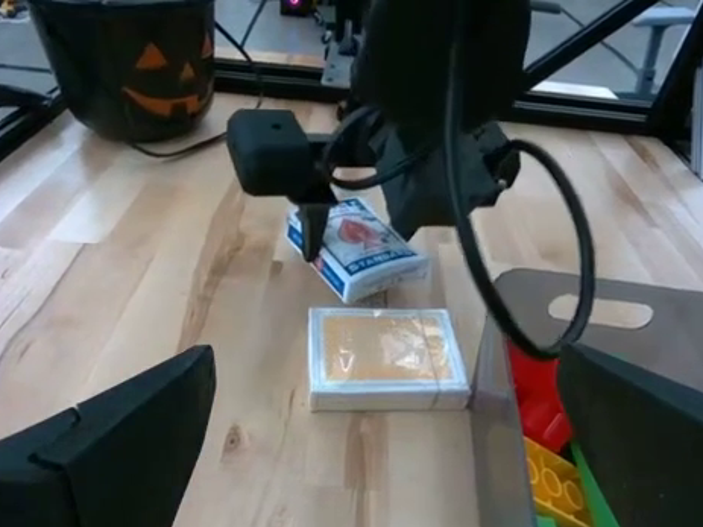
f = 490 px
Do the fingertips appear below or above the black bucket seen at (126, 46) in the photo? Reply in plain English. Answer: In the photo, the fingertips are below the black bucket seen at (126, 46).
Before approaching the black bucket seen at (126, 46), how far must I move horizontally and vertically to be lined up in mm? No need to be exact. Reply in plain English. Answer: Along its own axes, the gripper should go toward the black bucket by 201 millimeters to the left and 99 millimeters up.
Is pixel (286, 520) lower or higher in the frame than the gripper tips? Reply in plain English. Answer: In the frame, pixel (286, 520) appears lower than the gripper tips.
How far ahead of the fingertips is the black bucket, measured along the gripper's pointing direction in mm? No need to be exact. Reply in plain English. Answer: Depth-wise, along the approach, the black bucket lies in front of the fingers by 367 millimeters.
